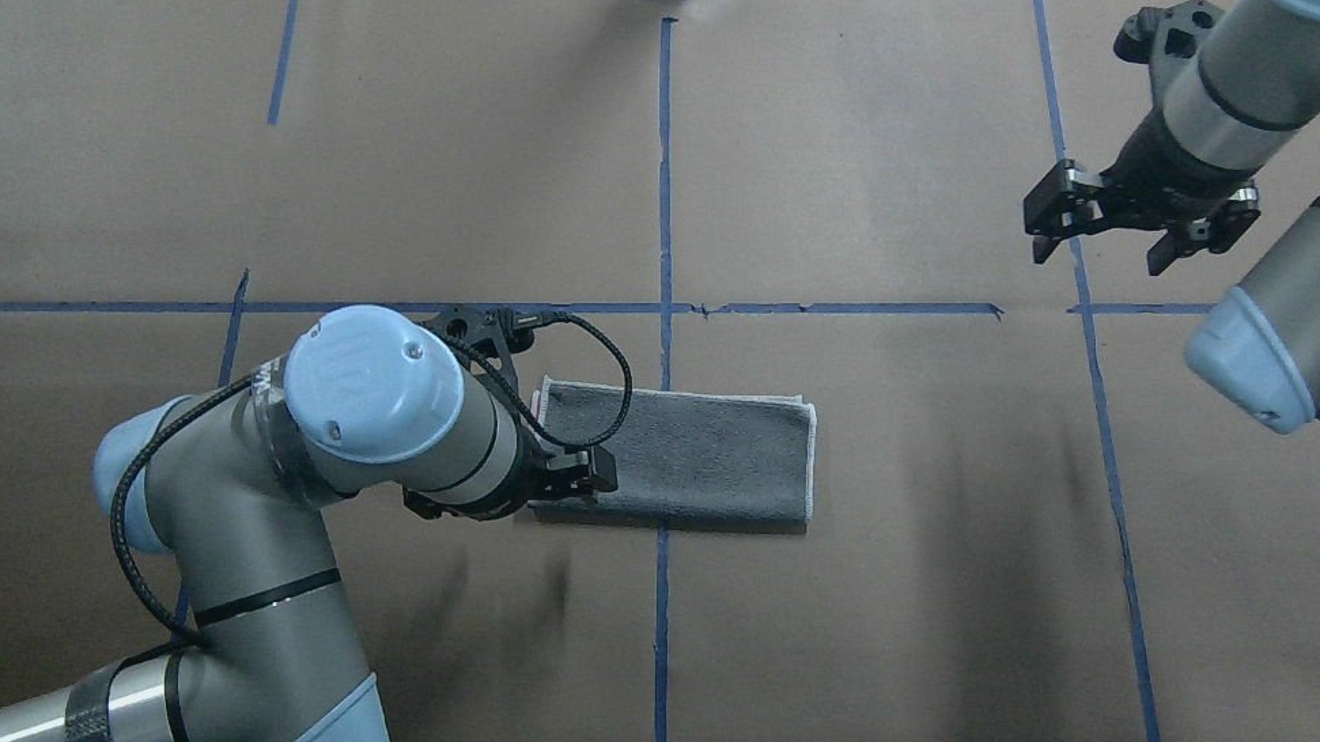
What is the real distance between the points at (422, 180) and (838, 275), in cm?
42.0
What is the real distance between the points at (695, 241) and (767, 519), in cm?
28.7
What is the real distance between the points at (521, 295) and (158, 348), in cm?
33.7
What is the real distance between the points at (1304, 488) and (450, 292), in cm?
79.2
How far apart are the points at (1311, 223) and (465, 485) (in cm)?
48.6
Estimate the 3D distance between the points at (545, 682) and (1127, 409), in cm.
56.6
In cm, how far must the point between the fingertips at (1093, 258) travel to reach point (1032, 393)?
15.5
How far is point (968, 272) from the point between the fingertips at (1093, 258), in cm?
17.1
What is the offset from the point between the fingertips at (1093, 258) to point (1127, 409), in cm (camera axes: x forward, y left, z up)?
10.6, -7.6, -11.8
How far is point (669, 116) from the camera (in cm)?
97.6
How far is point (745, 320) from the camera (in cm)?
89.2
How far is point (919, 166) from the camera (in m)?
0.957
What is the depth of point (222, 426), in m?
0.483
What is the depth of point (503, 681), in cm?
77.5
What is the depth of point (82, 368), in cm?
86.8
